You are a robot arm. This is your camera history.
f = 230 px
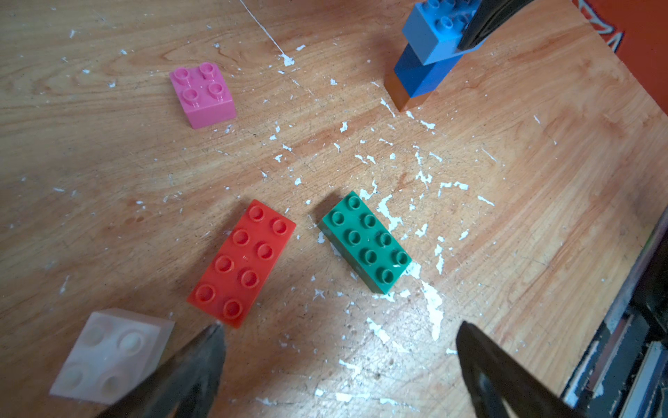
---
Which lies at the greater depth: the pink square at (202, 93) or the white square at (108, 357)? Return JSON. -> {"answer": "pink square"}
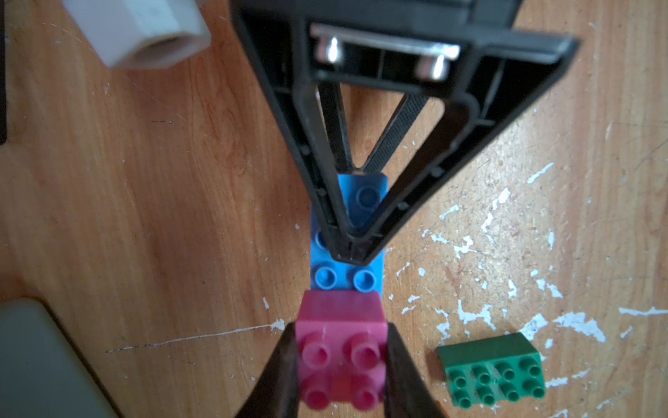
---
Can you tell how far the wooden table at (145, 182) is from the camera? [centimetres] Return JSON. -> {"answer_cm": 18.6}
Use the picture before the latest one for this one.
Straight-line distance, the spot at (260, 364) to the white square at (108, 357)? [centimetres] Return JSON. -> {"answer_cm": 7.3}
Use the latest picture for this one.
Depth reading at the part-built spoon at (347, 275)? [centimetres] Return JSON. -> {"answer_cm": 9.9}
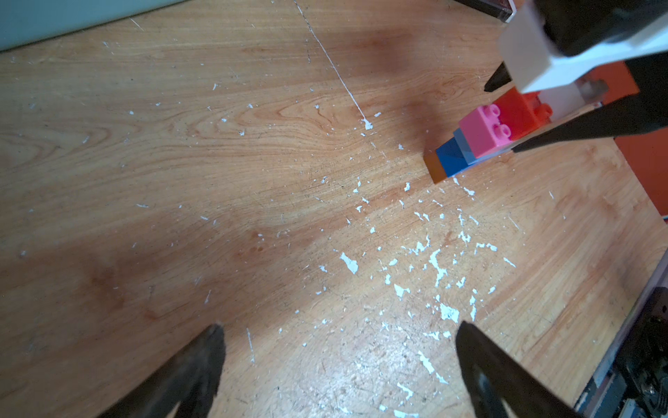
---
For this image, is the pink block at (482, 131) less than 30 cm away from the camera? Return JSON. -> {"answer": true}
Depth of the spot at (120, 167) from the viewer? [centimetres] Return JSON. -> {"answer_cm": 16.7}
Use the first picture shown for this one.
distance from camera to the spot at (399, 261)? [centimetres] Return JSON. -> {"answer_cm": 16.3}
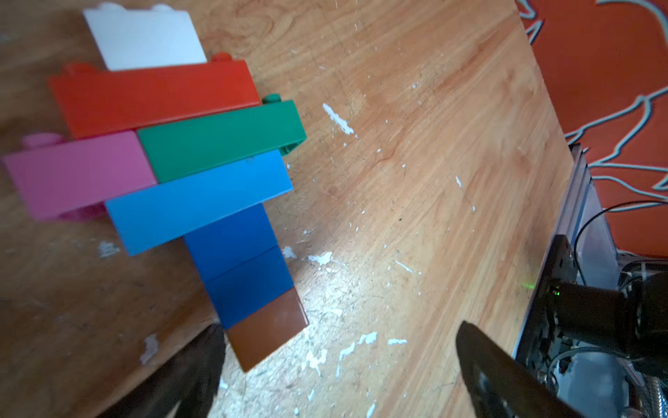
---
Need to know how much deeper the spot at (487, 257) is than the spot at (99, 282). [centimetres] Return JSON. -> {"answer_cm": 15.8}
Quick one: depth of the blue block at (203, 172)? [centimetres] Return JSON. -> {"answer_cm": 9.1}
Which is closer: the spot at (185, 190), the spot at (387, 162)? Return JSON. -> {"answer": "spot at (185, 190)"}
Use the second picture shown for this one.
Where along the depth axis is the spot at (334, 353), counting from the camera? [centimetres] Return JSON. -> {"answer_cm": 8.2}
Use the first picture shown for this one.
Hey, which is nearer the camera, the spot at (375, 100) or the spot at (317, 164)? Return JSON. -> {"answer": "spot at (317, 164)"}
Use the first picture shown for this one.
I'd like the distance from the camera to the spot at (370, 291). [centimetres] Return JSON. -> {"answer_cm": 17.2}
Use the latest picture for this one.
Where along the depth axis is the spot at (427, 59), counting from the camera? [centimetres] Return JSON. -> {"answer_cm": 23.0}
